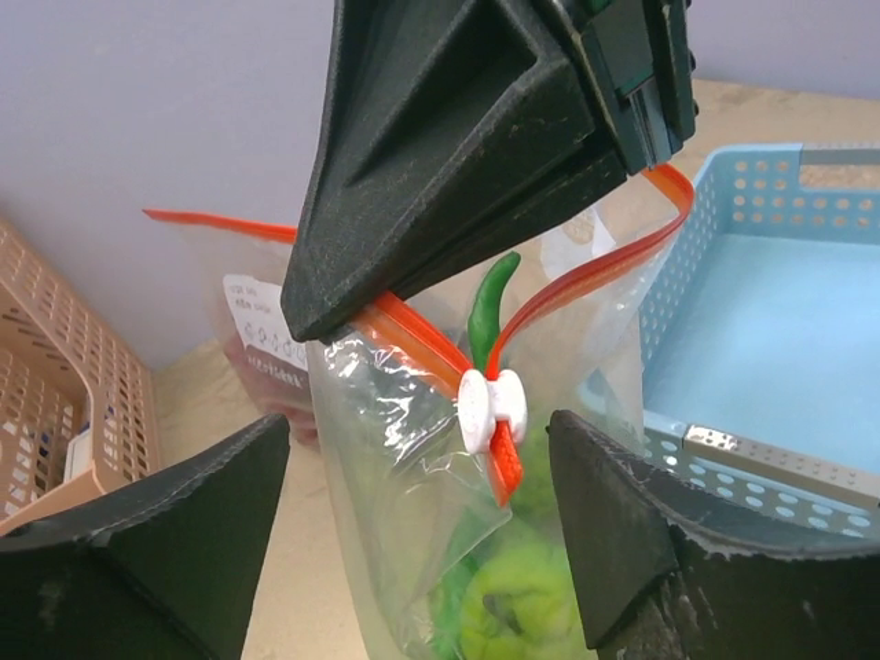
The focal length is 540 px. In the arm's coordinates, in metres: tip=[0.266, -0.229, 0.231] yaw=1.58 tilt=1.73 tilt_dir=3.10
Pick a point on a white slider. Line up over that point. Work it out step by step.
White slider: at (487, 402)
Where the gripper would land: (417, 424)
Gap right in the image ≈ 0.028 m
Gap up in the image ≈ -0.033 m, ignoring height (the point only appears above the landing spot because of the viewpoint)
Image right, in the arm's axes = (cos(yaw), sin(yaw)) = (cos(1.58), sin(1.58)) = (-0.009, 1.000)
Image up, in the arm's axes = (-sin(yaw), cos(yaw)) = (-1.000, -0.009)
Move = gap right × image right + gap up × image up = 0.028 × (-0.009, 1.000) + (-0.033) × (-1.000, -0.009) = (0.033, 0.028) m
Target = tip + move = (0.266, -0.229) + (0.033, 0.028) = (0.299, -0.201) m
Distance to move = √(0.033² + 0.028²) = 0.043 m
Lined up already (within 0.02 m)? 0.043 ≥ 0.02, so no
